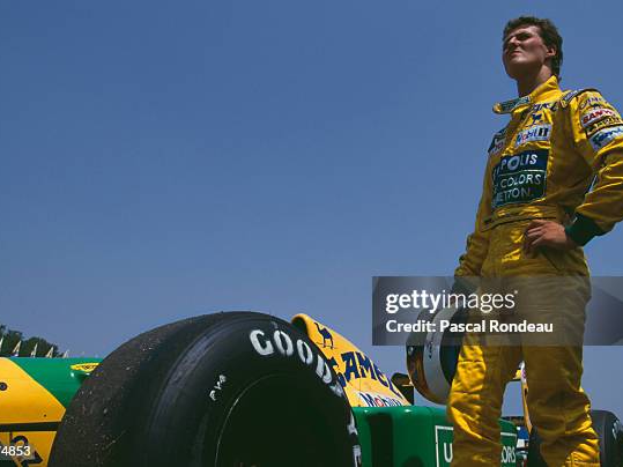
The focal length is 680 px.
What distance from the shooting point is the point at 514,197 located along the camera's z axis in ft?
8.11

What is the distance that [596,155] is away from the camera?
2.27 m

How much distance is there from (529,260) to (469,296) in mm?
368

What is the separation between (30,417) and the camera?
2488mm

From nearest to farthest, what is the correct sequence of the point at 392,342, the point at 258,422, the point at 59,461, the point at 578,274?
1. the point at 59,461
2. the point at 258,422
3. the point at 578,274
4. the point at 392,342

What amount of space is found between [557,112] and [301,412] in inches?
56.6

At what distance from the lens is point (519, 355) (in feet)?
7.75

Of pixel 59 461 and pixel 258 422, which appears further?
pixel 258 422

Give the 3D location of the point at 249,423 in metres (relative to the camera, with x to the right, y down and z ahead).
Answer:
(-0.17, 0.51, 1.84)

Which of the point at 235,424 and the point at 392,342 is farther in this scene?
the point at 392,342

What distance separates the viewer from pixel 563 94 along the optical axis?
254 centimetres

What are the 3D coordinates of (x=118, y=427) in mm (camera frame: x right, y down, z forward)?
(-433, 434, 1533)

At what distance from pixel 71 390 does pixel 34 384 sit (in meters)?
0.14

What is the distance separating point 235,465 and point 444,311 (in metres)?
1.17

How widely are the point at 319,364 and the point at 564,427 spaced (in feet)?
2.70

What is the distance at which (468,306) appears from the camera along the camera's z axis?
257cm

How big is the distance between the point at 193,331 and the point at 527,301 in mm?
1167

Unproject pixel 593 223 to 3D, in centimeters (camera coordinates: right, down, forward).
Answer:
(90, -3, 219)

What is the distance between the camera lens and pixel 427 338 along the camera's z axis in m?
2.69

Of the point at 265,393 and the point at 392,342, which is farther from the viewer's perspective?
the point at 392,342

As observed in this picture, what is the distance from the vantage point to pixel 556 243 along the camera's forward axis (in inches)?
88.6

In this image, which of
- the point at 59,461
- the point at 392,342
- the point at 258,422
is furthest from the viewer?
the point at 392,342

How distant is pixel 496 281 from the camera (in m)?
2.42
